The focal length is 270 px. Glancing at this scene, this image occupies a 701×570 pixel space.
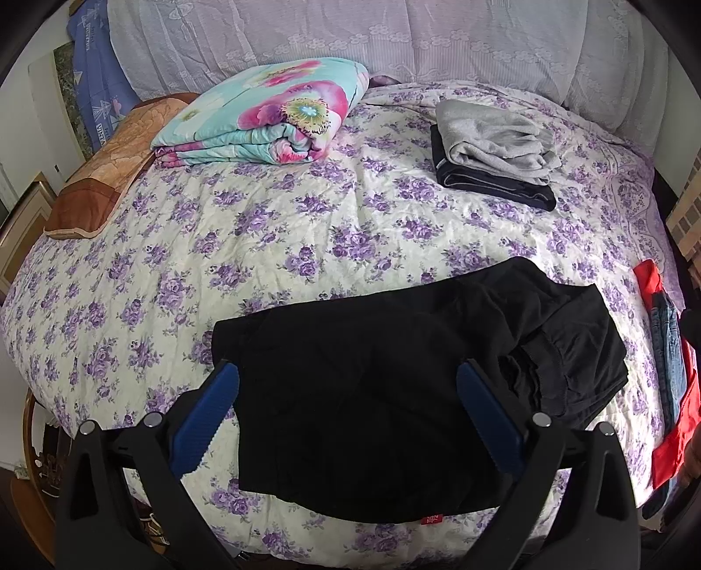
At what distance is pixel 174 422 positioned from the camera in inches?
2.50

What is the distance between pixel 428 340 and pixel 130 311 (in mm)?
386

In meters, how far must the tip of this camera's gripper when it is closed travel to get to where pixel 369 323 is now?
0.11

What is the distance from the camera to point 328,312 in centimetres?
24.2

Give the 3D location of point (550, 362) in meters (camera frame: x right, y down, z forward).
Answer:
(0.228, 0.083, 0.231)

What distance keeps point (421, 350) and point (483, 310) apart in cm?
8.5

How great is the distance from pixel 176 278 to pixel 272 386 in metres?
0.22

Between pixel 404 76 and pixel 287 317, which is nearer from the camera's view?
pixel 287 317

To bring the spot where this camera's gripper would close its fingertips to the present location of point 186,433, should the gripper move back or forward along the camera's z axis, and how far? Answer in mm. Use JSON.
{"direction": "back", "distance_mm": 67}

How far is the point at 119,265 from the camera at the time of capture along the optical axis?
1.098 ft

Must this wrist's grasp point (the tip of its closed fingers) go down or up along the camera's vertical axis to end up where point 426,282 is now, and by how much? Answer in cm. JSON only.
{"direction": "up", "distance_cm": 4.3}

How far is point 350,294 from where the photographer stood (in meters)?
0.32

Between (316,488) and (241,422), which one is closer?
(316,488)

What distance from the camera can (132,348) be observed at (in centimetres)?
26.1

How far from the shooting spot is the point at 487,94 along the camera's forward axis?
0.49m

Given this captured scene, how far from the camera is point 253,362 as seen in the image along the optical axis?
0.748 ft

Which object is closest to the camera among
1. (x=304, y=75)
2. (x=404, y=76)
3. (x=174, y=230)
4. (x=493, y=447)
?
(x=493, y=447)

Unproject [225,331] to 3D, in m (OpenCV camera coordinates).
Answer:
(-0.119, 0.042, 0.243)

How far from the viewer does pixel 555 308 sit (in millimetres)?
272

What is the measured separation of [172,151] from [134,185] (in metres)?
0.12

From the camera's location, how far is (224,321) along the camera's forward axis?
25.3 centimetres

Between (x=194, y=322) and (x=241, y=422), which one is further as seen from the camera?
(x=194, y=322)

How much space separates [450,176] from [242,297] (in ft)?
1.29

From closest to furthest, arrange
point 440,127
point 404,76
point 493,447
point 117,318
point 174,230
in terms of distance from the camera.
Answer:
point 493,447 < point 117,318 < point 174,230 < point 440,127 < point 404,76

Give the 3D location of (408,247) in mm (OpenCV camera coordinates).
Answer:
(83, -55, 353)

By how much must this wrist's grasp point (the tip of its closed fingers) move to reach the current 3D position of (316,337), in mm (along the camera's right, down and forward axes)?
(-27, 10, 112)

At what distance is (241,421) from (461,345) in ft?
0.71
